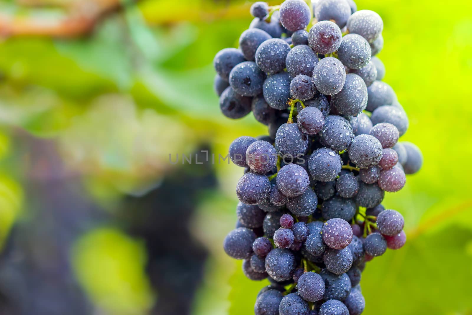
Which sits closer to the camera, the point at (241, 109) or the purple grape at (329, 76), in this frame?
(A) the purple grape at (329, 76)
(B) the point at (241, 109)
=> A
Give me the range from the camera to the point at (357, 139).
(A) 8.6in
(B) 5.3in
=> A
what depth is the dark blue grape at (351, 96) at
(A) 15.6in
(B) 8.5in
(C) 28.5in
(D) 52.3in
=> B
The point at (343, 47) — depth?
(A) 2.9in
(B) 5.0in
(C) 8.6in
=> C
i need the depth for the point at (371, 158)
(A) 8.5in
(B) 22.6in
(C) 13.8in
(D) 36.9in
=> A
